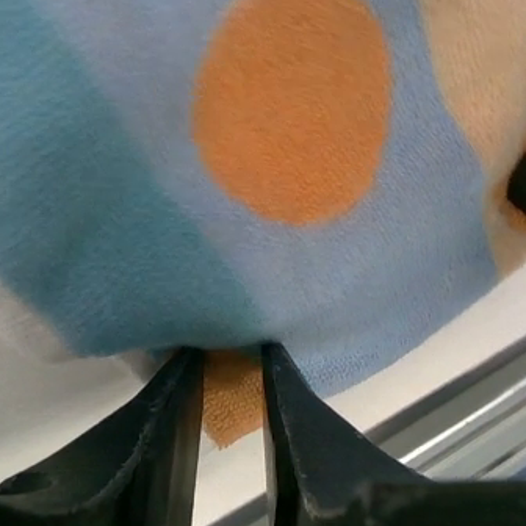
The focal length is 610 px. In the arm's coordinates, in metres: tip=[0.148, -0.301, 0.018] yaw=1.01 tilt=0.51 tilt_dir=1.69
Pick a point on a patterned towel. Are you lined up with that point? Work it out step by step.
Patterned towel: pixel (223, 111)
Going straight down, the gripper lands at: (233, 351)
Error right in the image: about -0.002 m
Error up in the image: about 0.060 m
Image right, in the arm's axes = (cos(yaw), sin(yaw)) = (cos(1.01), sin(1.01)) = (0.532, 0.847)
Image up, in the arm's axes = (-sin(yaw), cos(yaw)) = (-0.847, 0.532)
Move = error right * image right + error up * image up = -0.002 * (0.532, 0.847) + 0.060 * (-0.847, 0.532) = (-0.052, 0.030) m
Goal = tip + move = (0.148, -0.301) + (-0.052, 0.030) = (0.096, -0.271) m
Distance to move = sqrt((-0.052)^2 + 0.030^2) = 0.060 m
Lined up (within 0.02 m)? 0.060 >= 0.02, so no
